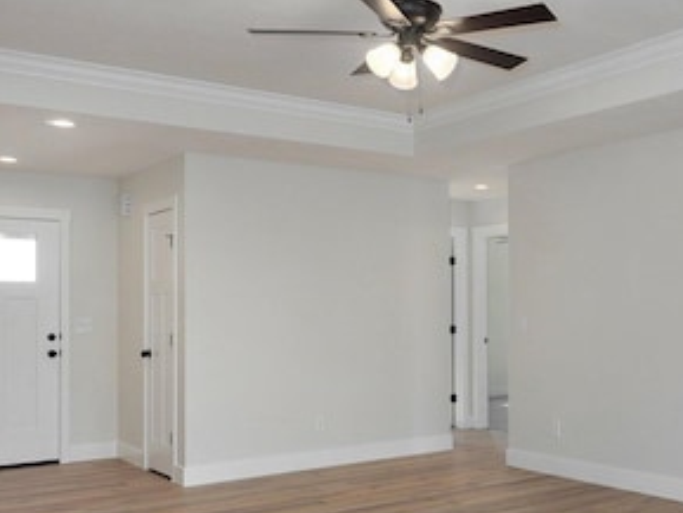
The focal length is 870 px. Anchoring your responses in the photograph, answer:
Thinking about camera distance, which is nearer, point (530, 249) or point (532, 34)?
point (532, 34)

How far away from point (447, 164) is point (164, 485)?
10.7ft

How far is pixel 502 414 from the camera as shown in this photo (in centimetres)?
996

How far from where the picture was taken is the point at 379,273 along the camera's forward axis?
754 cm

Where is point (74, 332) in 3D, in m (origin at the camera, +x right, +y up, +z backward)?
(-2.25, -0.66, -7.98)

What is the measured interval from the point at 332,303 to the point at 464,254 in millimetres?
2411

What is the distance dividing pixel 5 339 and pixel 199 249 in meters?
2.09

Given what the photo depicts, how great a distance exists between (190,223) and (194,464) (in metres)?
1.78

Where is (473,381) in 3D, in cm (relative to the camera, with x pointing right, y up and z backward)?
(140, -132, -903)

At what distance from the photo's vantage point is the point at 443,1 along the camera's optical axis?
4.18 meters

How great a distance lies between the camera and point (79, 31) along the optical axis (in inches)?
192

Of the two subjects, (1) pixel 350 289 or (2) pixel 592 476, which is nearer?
(2) pixel 592 476

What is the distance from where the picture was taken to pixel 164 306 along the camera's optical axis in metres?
7.21

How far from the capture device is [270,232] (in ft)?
23.2

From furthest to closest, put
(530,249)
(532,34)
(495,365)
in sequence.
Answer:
(495,365) > (530,249) > (532,34)

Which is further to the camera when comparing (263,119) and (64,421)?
(64,421)

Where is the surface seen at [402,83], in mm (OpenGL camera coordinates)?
(285, 774, -3949)

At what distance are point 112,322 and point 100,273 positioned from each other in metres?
0.45

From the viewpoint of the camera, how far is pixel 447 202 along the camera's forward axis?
311 inches

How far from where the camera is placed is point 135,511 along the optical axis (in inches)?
229

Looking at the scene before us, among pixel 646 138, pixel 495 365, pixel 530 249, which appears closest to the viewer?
pixel 646 138

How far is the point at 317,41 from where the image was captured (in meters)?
4.87

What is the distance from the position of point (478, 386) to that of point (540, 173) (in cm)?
308
